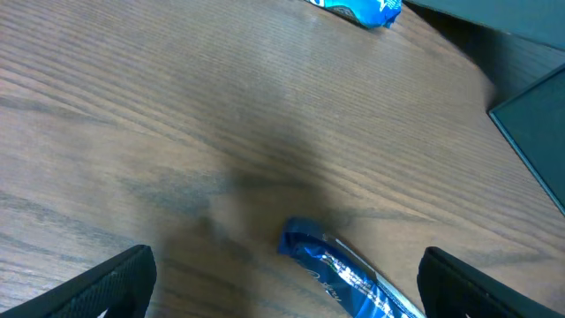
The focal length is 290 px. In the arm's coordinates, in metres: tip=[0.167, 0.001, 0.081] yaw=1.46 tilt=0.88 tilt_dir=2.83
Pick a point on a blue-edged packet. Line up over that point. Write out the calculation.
Blue-edged packet: at (351, 282)
Going straight down, the gripper lands at: (245, 270)
Offset right in the picture: about 0.066 m
Offset up in the picture: about -0.006 m
Picture right, in the arm's axes = (cos(yaw), sin(yaw)) = (cos(1.46), sin(1.46)) = (0.111, 0.994)
Picture up, in the arm's axes = (-sin(yaw), cos(yaw)) = (-0.994, 0.111)
Move = offset right * picture right + offset up * picture up = 0.066 * (0.111, 0.994) + (-0.006) * (-0.994, 0.111) = (0.013, 0.065) m
New position = tip + move = (0.167, 0.001) + (0.013, 0.065) = (0.180, 0.066) m
Distance to move = sqrt(0.013^2 + 0.065^2) = 0.066 m
Lined up already (within 0.02 m)? 0.066 >= 0.02, so no
